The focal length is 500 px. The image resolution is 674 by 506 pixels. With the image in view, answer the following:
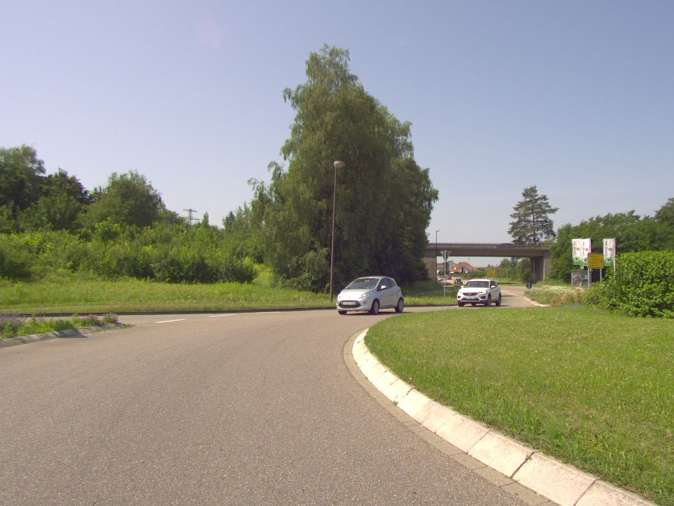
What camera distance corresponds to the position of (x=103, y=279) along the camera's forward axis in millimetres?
33935

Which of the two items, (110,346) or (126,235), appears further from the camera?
(126,235)

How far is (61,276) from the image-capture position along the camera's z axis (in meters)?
33.1

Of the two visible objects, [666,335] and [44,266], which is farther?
[44,266]

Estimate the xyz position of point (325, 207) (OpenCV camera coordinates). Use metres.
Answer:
(-0.81, -3.29, 36.85)

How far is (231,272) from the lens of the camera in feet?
123

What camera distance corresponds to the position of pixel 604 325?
989 centimetres

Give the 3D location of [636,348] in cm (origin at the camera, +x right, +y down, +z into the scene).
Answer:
(426, 131, 685)

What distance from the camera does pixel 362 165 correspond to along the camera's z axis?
3995 centimetres

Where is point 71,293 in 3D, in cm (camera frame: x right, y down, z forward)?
(-1506, 223, 2903)

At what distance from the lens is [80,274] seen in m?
33.4

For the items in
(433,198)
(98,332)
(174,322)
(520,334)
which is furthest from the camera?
(433,198)

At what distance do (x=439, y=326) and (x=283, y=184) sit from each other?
1123 inches

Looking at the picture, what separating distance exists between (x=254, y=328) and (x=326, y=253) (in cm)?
2296

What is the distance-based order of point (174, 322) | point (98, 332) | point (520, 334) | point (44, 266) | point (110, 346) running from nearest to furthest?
point (520, 334) < point (110, 346) < point (98, 332) < point (174, 322) < point (44, 266)

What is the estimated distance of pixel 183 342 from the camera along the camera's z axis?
35.6 ft

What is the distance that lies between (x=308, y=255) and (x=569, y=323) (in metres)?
27.5

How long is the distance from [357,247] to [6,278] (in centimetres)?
2311

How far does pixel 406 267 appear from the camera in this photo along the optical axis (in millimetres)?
50270

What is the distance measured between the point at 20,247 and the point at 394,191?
95.8ft

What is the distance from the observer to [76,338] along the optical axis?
40.6 ft

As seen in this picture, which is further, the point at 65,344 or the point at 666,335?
the point at 65,344

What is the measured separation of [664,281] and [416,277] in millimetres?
45982
